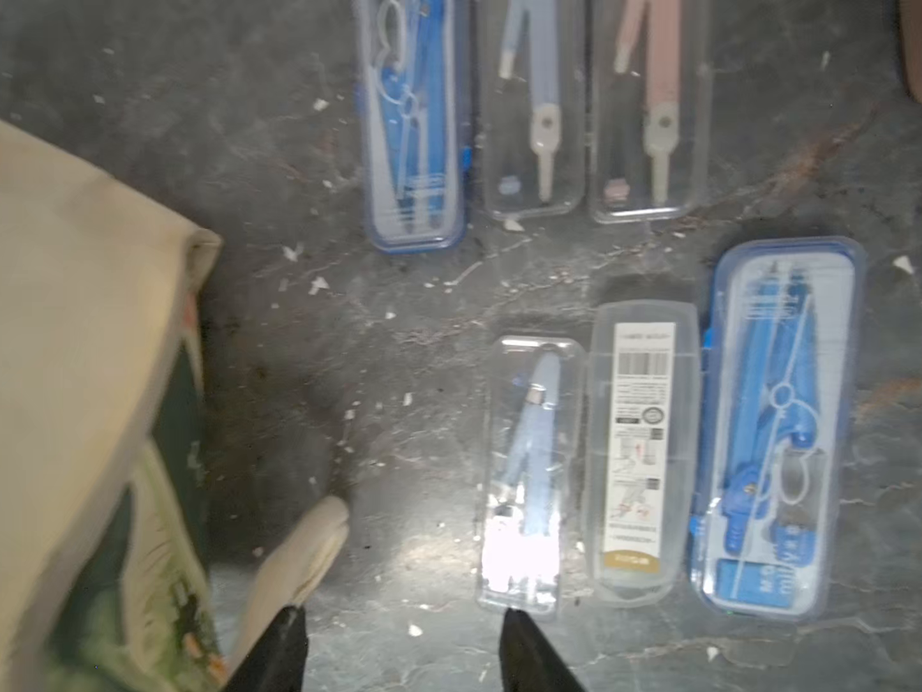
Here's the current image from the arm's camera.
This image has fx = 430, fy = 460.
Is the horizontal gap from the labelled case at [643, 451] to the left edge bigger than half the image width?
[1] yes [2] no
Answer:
[1] yes
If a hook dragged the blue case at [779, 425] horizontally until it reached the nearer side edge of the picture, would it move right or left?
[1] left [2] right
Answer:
[2] right
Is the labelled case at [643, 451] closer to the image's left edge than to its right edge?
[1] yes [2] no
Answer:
[2] no
